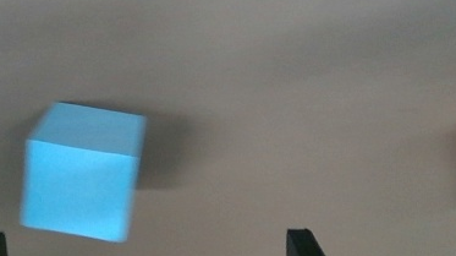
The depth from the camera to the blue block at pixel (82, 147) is 24.9 cm.
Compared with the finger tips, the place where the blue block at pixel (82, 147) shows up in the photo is higher.
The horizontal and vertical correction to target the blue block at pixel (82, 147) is 3.9 cm to the left and 0.8 cm up.
